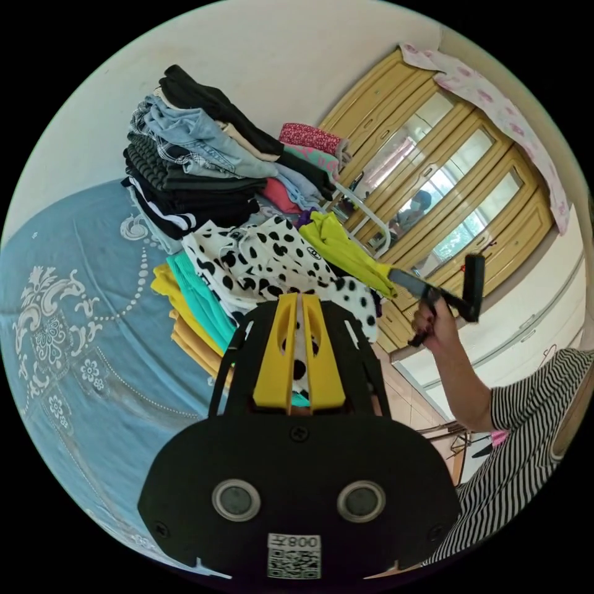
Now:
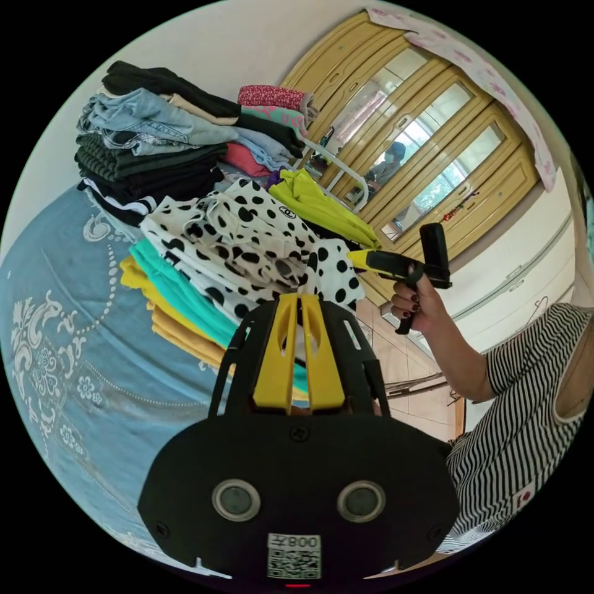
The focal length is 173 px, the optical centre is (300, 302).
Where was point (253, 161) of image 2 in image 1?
[288, 199]
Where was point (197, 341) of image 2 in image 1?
[213, 358]
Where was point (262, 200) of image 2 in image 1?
[292, 239]
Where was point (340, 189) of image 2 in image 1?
[364, 234]
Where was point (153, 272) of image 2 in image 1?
[186, 286]
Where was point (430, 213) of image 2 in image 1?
[448, 263]
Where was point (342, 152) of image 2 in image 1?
[369, 198]
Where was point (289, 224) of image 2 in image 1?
[314, 264]
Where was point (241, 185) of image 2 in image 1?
[276, 222]
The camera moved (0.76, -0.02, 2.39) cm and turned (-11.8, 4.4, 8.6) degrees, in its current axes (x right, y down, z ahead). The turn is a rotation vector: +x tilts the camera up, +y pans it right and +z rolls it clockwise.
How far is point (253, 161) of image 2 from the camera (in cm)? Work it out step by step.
Same point in image 1: (288, 199)
Lens distortion: too large to triangulate
Depth by eye ~ 67.0 cm
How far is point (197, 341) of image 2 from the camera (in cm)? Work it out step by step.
Same point in image 1: (213, 358)
Lens distortion: too large to triangulate
Depth by eye ~ 26.9 cm
